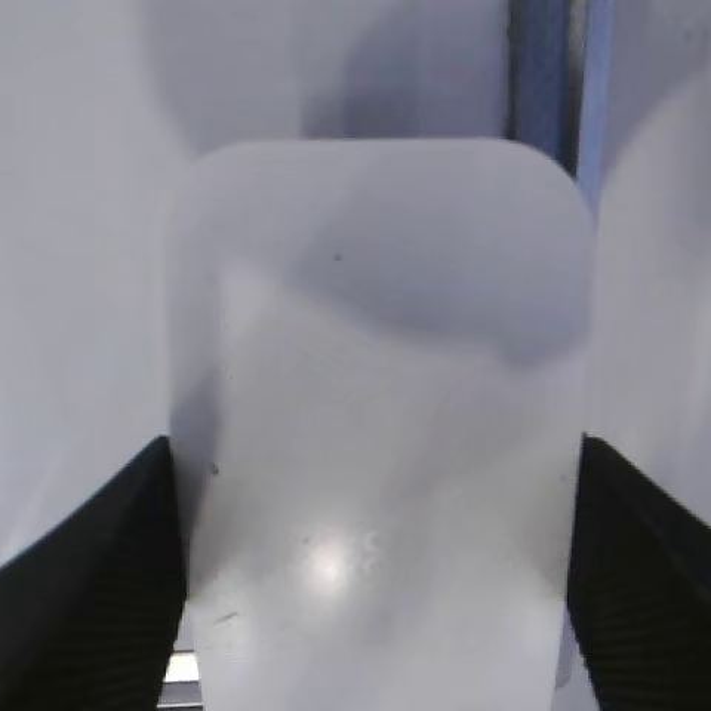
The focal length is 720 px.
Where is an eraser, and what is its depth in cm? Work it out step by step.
Position in the image: (379, 414)
Endpoints: (172, 425), (579, 425)
Apparent size = 579 − 172 = 407 px
Real size ≈ 5.9 cm
Distance from the camera = focal length × real size / apparent size = 720 × 5.9 / 407 = 10.4 cm
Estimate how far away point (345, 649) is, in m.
0.116
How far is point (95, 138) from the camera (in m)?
0.142
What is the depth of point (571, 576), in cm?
11.1
